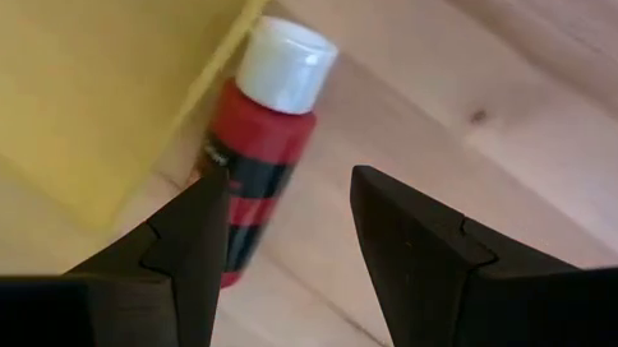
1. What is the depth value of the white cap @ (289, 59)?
From the viewpoint of this photo, the white cap @ (289, 59) is 13.0 cm away.
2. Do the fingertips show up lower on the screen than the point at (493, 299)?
No.
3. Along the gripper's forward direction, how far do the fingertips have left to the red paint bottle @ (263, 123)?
The forward distance from the fingertips along the gripper's axis to the red paint bottle @ (263, 123) is 3.1 cm.
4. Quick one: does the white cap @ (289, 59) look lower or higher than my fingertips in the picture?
In the picture, the white cap @ (289, 59) appears higher than the fingertips.
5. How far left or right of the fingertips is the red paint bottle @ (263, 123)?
The lateral shift required before the jaws line up with the red paint bottle @ (263, 123) is 0.9 cm to the left.
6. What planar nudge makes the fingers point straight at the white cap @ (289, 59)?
The in-plane displacement between the gripper axis and the white cap @ (289, 59) amounts to 0.1 cm to the left and 2.8 cm up.
